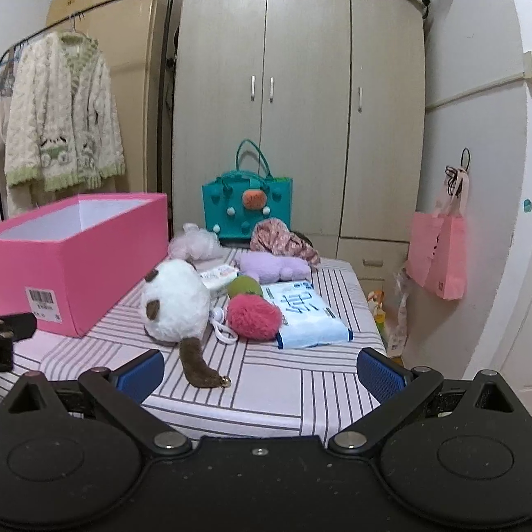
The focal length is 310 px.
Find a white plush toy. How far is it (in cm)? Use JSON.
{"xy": [174, 304], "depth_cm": 26.7}
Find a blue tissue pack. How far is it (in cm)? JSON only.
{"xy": [305, 315], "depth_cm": 33.2}
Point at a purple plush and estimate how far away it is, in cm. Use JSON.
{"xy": [271, 266], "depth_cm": 42.1}
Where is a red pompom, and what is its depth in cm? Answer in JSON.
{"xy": [253, 317], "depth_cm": 28.7}
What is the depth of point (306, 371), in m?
0.267
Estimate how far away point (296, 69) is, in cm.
95.7
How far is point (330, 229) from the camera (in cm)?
122.2
